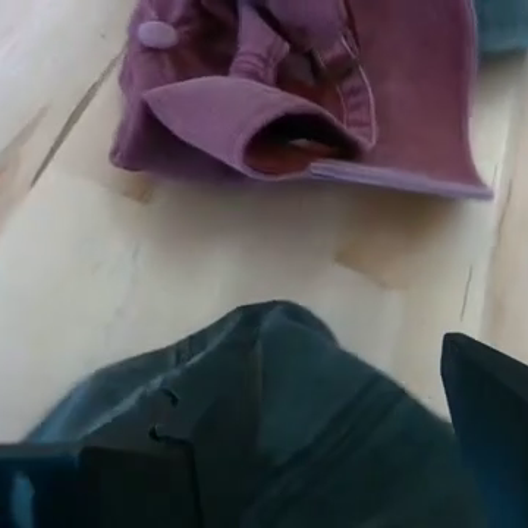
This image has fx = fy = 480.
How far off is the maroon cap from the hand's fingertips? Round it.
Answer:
11cm.
